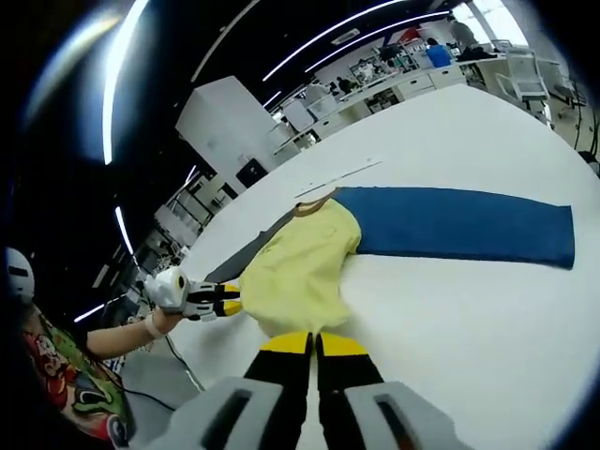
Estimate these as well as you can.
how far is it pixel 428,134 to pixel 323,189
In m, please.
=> It comes to 0.315m.
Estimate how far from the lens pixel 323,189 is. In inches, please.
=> It's roughly 20.2in from the lens.
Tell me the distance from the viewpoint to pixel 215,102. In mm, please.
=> Around 2179mm.
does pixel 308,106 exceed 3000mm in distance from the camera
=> no
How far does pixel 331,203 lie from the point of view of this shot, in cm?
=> The depth is 40.8cm.
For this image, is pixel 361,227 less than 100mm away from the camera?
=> no
